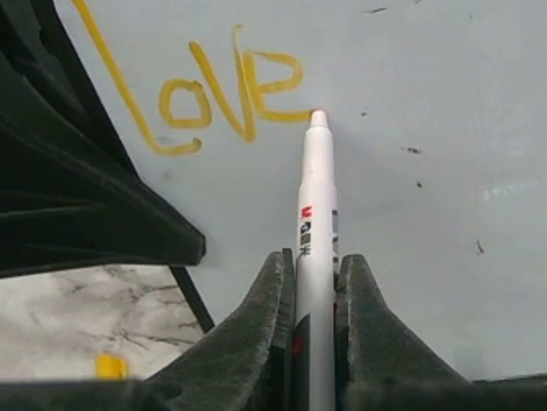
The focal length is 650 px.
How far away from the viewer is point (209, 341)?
0.322 feet

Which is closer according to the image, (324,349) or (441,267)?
(324,349)

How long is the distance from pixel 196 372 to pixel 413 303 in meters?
0.163

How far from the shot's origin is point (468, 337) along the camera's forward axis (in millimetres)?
249

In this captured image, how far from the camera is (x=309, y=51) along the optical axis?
0.168 meters

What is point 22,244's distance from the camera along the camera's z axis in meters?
0.212

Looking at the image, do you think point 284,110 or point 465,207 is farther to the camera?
point 465,207

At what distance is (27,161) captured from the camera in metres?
0.190

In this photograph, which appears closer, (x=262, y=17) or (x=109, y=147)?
(x=262, y=17)

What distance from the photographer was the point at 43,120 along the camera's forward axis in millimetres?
185

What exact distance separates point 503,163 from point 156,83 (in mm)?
103

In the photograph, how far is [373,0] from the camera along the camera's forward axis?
0.156 meters

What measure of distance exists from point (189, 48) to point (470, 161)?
0.087m

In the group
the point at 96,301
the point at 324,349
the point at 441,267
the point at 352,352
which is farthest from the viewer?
the point at 96,301

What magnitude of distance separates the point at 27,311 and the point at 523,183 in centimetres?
27.9

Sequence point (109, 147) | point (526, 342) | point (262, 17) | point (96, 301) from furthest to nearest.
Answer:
point (96, 301) > point (526, 342) > point (109, 147) > point (262, 17)

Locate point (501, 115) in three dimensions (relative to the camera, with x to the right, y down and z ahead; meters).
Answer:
(0.064, -0.025, 0.175)

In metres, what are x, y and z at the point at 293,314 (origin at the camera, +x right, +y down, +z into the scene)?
(0.004, 0.019, 0.114)

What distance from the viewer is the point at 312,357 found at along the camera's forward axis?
4.48 inches

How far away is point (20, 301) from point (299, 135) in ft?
0.802

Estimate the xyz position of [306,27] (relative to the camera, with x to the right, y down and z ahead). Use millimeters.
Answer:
(9, -45, 163)

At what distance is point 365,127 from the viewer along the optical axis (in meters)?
0.182

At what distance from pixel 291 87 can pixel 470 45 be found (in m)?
0.049
